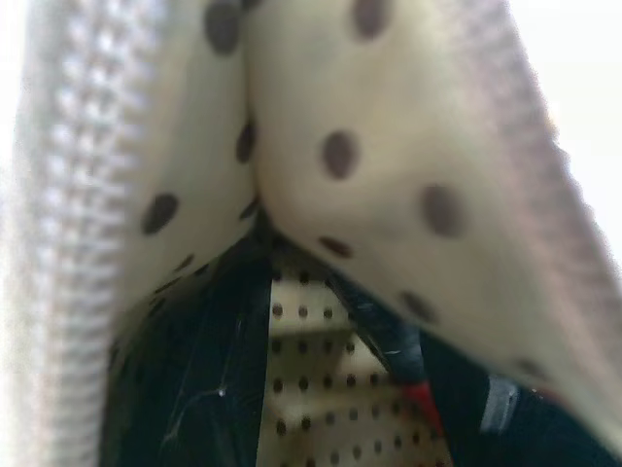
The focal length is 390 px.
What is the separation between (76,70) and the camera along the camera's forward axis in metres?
0.032

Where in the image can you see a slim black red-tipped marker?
(409, 375)

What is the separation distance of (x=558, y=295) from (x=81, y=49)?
5.1 centimetres

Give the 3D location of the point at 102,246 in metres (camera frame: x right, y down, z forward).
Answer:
(-0.020, 0.001, 0.037)

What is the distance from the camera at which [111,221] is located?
37 mm

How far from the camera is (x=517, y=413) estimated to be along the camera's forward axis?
0.055 metres

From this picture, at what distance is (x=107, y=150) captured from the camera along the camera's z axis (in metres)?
0.034

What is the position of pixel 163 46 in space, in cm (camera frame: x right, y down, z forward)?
(-1.3, -1.7, 3.4)

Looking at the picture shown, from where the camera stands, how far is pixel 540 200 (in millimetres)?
37

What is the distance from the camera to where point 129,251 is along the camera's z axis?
0.042 m

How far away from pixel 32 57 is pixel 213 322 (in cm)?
4.2

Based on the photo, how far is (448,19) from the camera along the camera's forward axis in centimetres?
3.6

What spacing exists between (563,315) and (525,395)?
19 mm

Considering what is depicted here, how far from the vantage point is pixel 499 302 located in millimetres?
47
